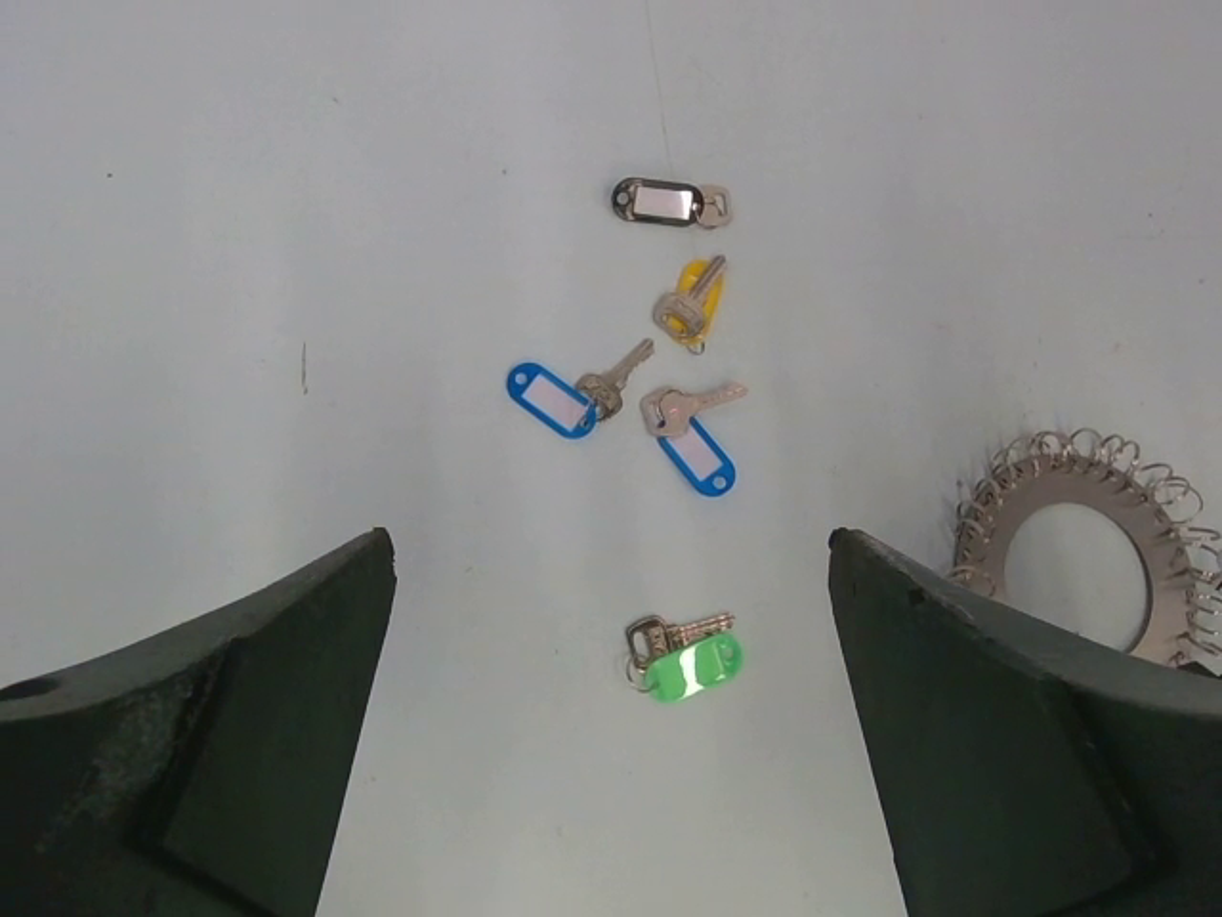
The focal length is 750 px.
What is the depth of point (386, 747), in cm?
32.7
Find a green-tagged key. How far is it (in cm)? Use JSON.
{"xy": [711, 660], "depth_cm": 35.1}
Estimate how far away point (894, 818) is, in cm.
11.6
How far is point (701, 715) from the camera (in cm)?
34.9
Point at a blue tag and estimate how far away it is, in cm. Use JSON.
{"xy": [537, 390], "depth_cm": 36.5}
